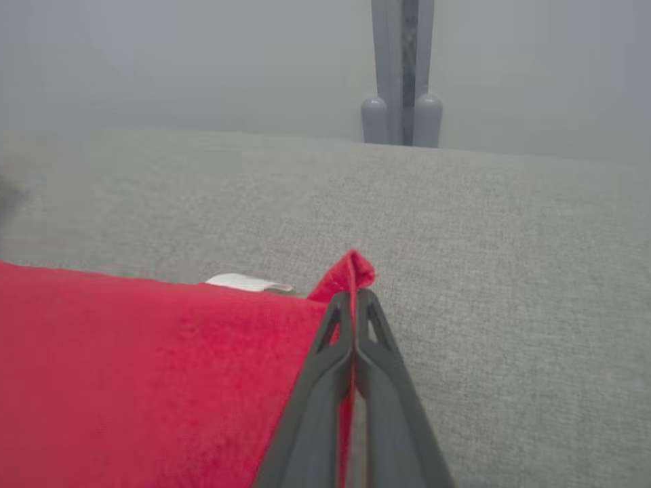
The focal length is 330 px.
distance from camera to the grey post located at 395,67	455 mm
point 618,109 depth estimate	403 mm
relative depth point 494,114 wrt point 17,220	209 mm
point 303,202 depth from viewpoint	196 mm
point 583,303 depth from viewpoint	125 mm
point 179,75 depth estimate	567 mm
point 66,145 z-depth	305 mm
